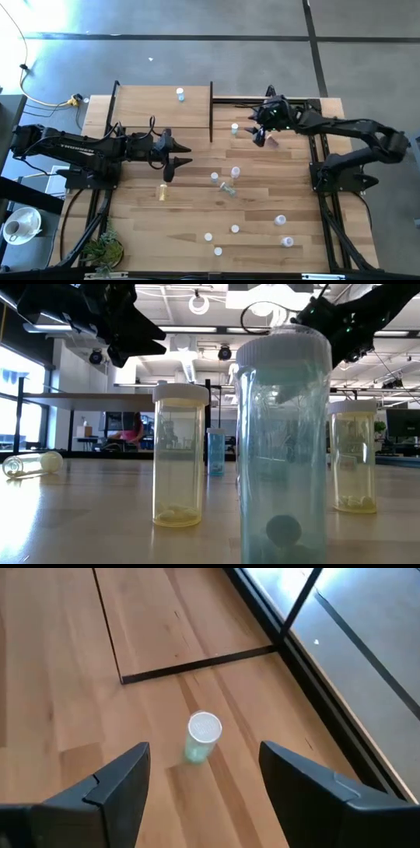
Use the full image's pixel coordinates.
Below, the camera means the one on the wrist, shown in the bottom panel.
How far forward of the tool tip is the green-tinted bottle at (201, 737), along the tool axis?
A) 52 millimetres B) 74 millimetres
B) 74 millimetres
